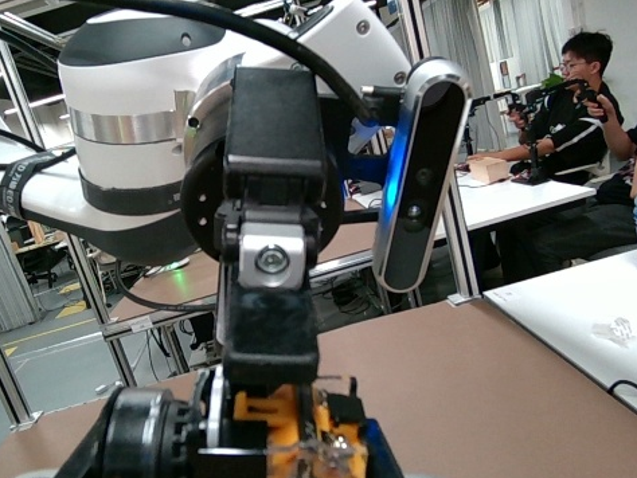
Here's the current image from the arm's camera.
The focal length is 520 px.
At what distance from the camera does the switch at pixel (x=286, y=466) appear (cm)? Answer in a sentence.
Relative to the camera, the switch at pixel (x=286, y=466) sits at a depth of 11.8 centimetres.
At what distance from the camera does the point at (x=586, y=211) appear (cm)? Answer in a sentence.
The point at (x=586, y=211) is at a depth of 224.1 centimetres.
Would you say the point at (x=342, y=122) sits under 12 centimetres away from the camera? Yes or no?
No
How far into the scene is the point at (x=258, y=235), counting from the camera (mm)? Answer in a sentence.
The estimated depth of the point at (x=258, y=235) from the camera is 127 millimetres.
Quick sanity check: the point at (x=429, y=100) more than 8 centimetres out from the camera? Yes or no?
Yes
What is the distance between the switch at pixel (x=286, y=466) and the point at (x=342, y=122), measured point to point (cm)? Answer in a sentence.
The vector from the switch at pixel (x=286, y=466) to the point at (x=342, y=122) has a length of 14.0 centimetres.
